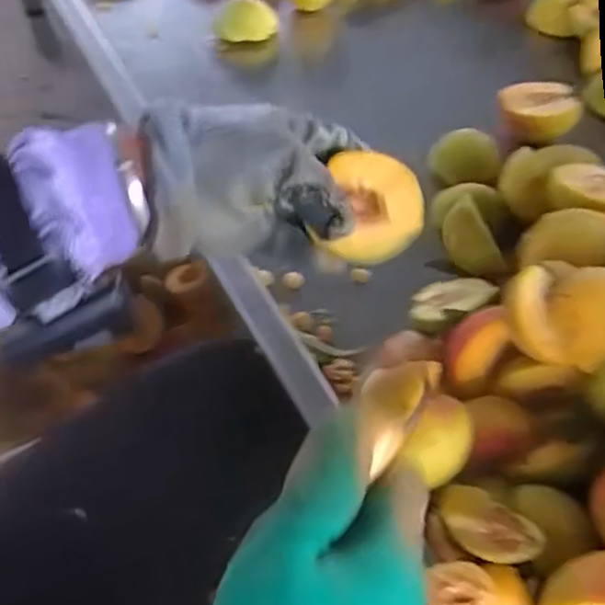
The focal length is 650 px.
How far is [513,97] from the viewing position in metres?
0.581

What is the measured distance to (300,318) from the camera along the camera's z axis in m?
0.461

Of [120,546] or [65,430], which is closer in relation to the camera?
[120,546]

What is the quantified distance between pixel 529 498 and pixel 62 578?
262 millimetres

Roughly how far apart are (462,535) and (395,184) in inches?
7.57

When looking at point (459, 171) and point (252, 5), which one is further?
point (252, 5)

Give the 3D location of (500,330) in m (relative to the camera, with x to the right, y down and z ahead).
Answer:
(0.121, 0.017, 0.396)

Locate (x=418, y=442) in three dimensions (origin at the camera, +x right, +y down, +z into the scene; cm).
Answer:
(5.9, 7.1, 32.7)

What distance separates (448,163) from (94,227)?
13.36 inches

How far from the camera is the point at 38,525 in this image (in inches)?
15.00

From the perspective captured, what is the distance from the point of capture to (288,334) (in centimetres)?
43.5

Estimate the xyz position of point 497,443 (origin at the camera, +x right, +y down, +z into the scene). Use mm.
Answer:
(107, 77, 353)

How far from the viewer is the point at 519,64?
694 mm

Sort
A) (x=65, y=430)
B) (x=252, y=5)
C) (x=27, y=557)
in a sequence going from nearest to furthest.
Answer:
(x=27, y=557) → (x=65, y=430) → (x=252, y=5)

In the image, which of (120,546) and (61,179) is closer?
(61,179)

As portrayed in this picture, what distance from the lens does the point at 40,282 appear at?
0.312 m

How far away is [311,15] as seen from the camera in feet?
2.395

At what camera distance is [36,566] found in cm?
36.8

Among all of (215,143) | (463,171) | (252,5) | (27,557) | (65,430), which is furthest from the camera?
(252,5)

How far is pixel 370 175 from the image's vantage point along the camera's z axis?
1.233ft

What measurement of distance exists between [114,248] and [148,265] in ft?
1.714

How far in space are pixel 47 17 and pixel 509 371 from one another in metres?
1.291

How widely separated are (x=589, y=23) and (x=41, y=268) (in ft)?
2.032
